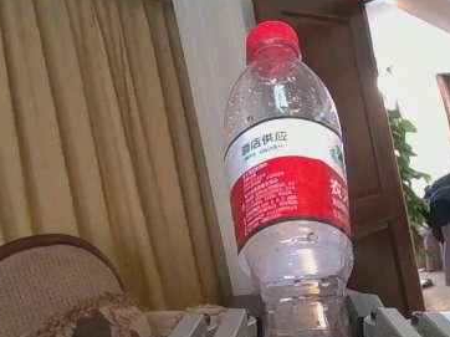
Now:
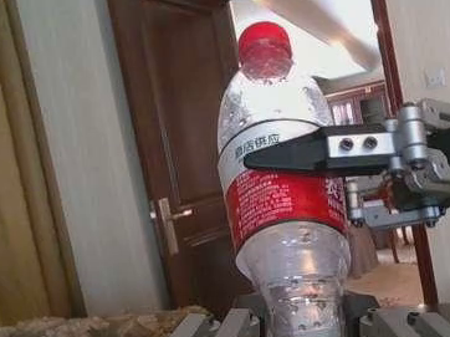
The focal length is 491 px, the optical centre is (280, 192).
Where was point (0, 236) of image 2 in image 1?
[163, 232]
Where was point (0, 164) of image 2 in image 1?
[163, 169]
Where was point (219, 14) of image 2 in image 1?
[356, 21]
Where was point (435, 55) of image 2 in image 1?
out of view
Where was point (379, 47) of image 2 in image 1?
out of view
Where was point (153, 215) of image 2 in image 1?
hidden
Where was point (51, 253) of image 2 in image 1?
[204, 248]
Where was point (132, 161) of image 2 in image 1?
hidden
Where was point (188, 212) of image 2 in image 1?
hidden
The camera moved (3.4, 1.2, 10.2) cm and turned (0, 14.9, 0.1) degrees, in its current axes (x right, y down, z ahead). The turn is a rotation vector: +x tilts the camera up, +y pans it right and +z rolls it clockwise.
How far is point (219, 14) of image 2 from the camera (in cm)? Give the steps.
Match in image 1: (356, 21)
Lens distortion: small
Corrected for the turn = (356, 21) rotated by (0, -14.9, -0.1) degrees = (227, 22)
Shift in x = 227 − 219 = 8 px, too small to triangulate
Depth by eye ≈ 259.5 cm
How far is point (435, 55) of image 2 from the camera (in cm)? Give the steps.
Match in image 1: out of view, so can't triangulate
Depth by eye ≈ 230.9 cm
